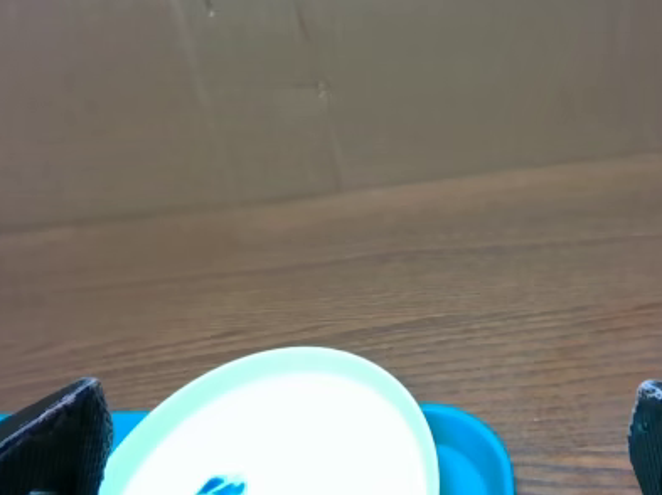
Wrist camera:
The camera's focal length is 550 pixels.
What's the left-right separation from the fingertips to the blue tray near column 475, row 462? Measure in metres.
0.056 right
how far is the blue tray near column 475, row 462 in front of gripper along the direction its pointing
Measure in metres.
0.133
